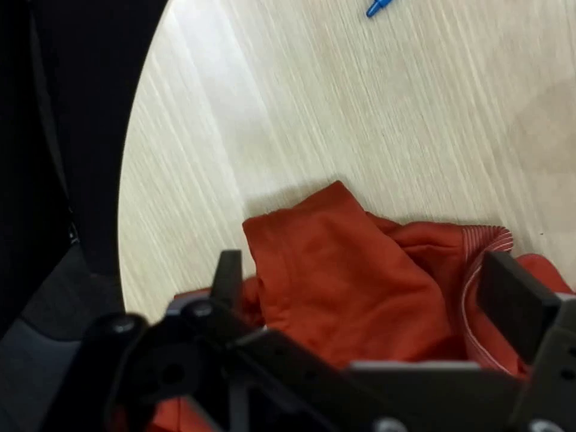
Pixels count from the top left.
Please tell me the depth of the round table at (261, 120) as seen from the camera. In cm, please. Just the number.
36.9
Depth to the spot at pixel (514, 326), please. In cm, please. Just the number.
13.8
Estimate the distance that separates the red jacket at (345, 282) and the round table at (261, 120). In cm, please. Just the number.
15.1
